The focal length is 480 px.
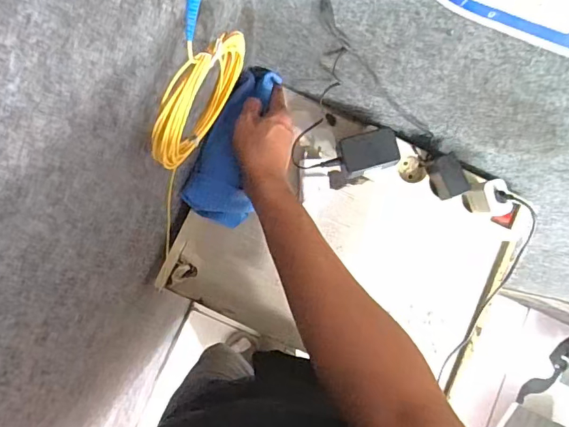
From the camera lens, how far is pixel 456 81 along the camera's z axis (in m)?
0.429

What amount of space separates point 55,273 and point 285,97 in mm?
382

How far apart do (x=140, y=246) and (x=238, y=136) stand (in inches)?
6.22

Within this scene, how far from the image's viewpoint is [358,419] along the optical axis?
384 mm

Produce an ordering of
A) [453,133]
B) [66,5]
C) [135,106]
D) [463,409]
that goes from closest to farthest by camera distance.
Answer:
[66,5], [135,106], [453,133], [463,409]

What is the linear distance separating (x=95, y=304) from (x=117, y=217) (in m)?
0.099

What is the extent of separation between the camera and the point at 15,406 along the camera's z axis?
0.340 metres

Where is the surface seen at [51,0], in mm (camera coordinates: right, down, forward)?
(-87, -80, 180)

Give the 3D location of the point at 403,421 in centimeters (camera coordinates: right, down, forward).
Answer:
(9.3, 16.3, 37.5)

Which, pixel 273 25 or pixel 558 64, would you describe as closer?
pixel 558 64

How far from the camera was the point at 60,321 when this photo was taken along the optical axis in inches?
13.93

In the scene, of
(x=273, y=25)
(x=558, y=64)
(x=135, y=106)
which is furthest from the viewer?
(x=273, y=25)

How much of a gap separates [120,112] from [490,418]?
1.580 m

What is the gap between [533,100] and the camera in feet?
1.325

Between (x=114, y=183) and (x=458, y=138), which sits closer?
(x=114, y=183)

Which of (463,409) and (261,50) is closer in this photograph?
(261,50)

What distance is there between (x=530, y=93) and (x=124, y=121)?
0.324 metres

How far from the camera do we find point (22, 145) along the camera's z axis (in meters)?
0.204

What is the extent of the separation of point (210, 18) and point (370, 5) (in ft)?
0.414

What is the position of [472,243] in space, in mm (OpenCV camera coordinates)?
(239, 38, 604)

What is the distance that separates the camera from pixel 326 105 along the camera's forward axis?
0.601 m

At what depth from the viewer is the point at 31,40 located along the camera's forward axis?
0.585 ft

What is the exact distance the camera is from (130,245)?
0.443 metres
